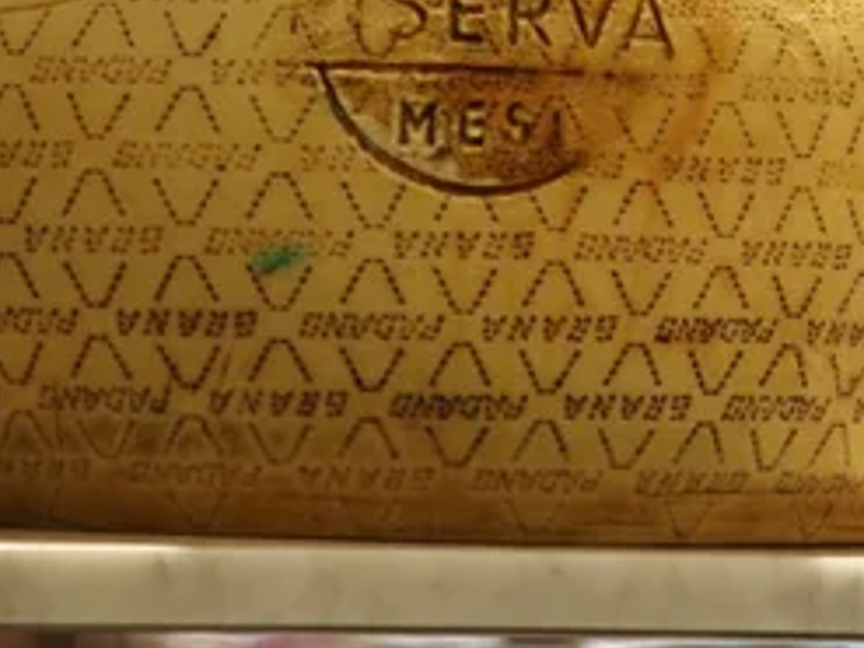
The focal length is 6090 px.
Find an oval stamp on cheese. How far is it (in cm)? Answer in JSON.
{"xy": [487, 54], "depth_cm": 170.8}
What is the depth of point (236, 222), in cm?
170.3
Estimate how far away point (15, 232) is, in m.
1.716
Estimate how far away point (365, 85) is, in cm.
170.1
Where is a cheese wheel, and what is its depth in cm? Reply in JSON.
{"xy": [344, 145], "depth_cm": 170.0}
